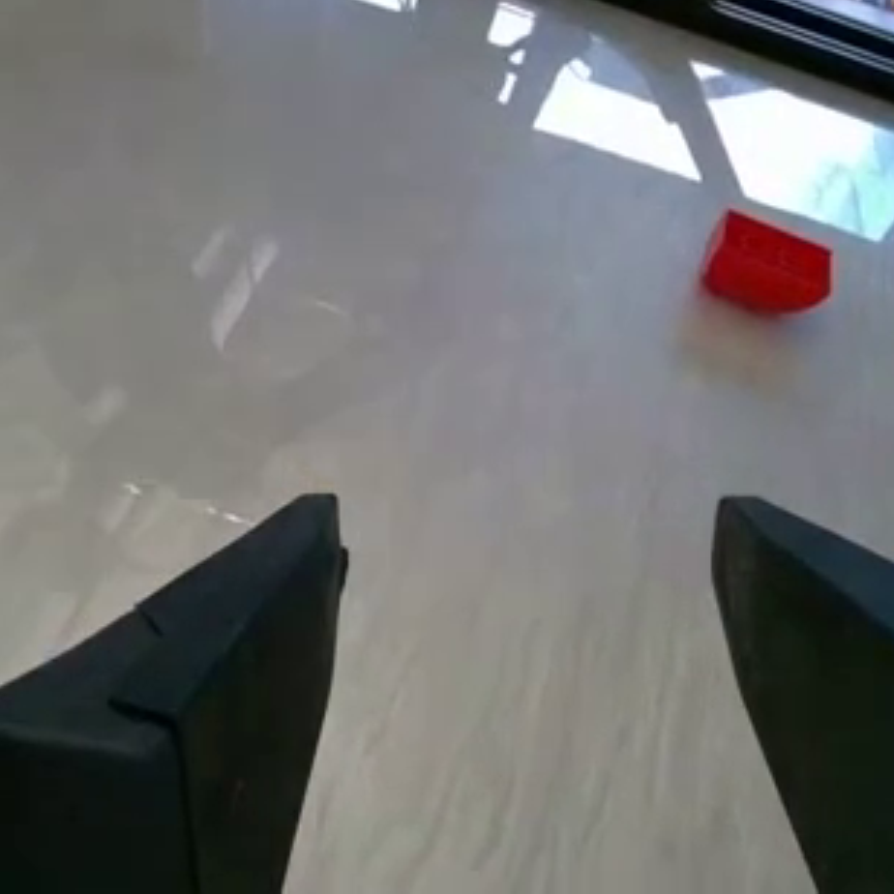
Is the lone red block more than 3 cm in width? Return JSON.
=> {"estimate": true}
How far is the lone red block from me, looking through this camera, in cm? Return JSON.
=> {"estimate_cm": 37.8}
